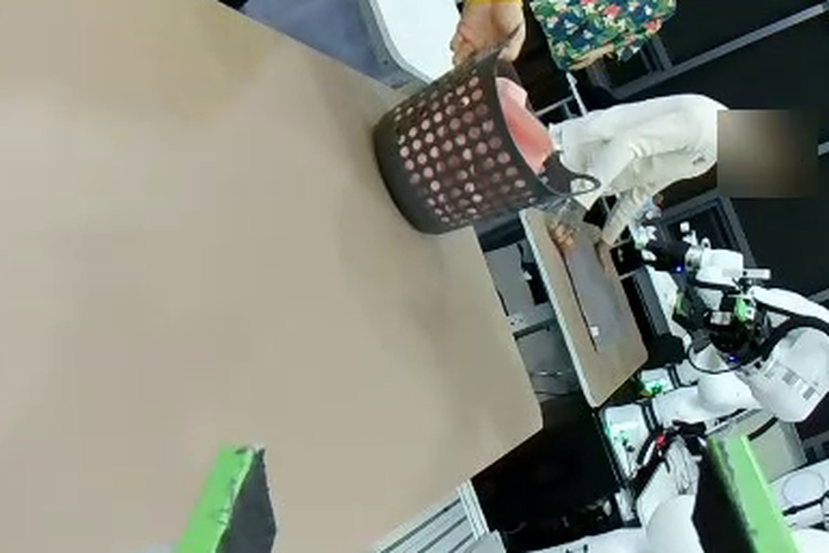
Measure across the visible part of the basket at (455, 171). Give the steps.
Real size: about 19.5 cm
Opposite edges: (426, 86), (485, 218)
Size in pixels = sqrt((485 - 426)^2 + (218 - 86)^2) = 145 px
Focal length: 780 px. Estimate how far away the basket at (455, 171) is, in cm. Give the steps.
Depth = focal length * real size / size in pixels = 780 * 19.5 / 145 = 104.9 cm
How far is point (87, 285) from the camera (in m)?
0.491
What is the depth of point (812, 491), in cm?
329.9
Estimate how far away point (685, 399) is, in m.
2.151
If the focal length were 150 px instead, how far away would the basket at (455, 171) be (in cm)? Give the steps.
Depth = focal length * real size / size in pixels = 150 * 19.5 / 145 = 20.2 cm
